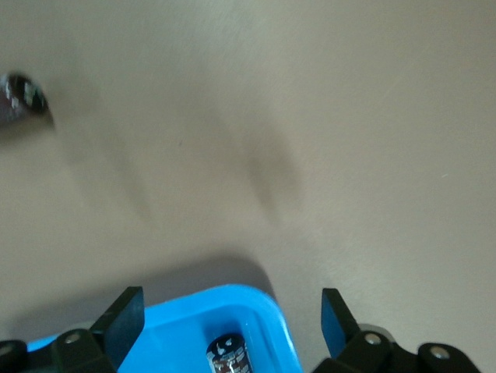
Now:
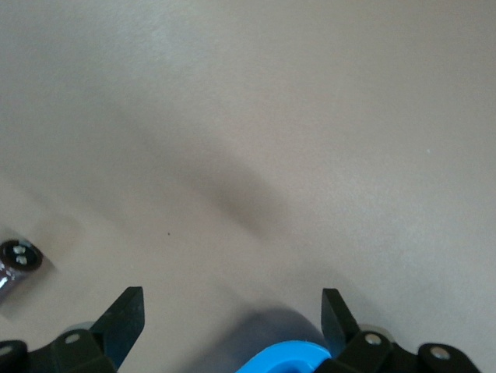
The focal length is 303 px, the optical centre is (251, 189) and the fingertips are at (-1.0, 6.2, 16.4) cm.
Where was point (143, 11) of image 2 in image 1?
out of view
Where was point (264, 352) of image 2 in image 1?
[217, 289]
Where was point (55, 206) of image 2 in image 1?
[84, 66]
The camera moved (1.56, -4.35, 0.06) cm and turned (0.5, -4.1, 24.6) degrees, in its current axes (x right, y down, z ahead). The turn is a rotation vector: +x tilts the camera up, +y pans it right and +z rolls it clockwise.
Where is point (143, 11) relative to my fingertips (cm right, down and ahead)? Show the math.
Same point in image 1: out of view, so can't triangulate
Depth ≈ 20.1 cm
Right of the camera ≈ -7.3 cm
Down from the camera ≈ -12.0 cm
Offset = (right, down, depth) − fingertips = (-7.3, -12.0, 20.1) − (-1.0, 6.2, 16.4) = (-6.3, -18.2, 3.7) cm
Between the fingers? no
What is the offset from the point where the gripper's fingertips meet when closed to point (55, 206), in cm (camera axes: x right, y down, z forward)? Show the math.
Same point in image 1: (84, 66)
Lens distortion: small
Without the rotation = (84, 66) rotated by (-0.5, 4.1, -24.6) degrees = (78, 147)
Parallax in y = 147 − 206 = -59 px
Pixels from centre = 147 − 189 = -42 px
Depth = (focal length × move down − pixels from centre × move ahead) / parallax = (303 × (-4.35) − (-42) × 0.06) / (-59) = (-1318.05 − (-2.52)) / (-59) = -1315.53 / (-59) = 22.3 cm
Right of the camera ≈ -14.6 cm
Down from the camera ≈ 1.2 cm
Offset = (right, down, depth) − fingertips = (-14.6, 1.2, 22.3) − (-1.0, 6.2, 16.4) = (-13.6, -5.0, 5.9) cm
Between the fingers? no
